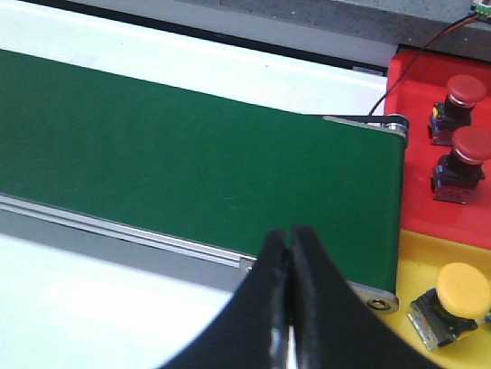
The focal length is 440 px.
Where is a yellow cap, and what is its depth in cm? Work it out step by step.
Position in the image: (464, 289)
Edge pixels: (461, 316), (468, 264)
Apparent size = sqrt((468 - 461)**2 + (316 - 264)**2) = 52 px
Real size ~ 3.5 cm
Depth = focal length * real size / apparent size = 440 * 3.5 / 52 = 29.6 cm
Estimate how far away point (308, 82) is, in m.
0.543
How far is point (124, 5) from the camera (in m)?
0.576
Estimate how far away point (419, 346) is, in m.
0.347
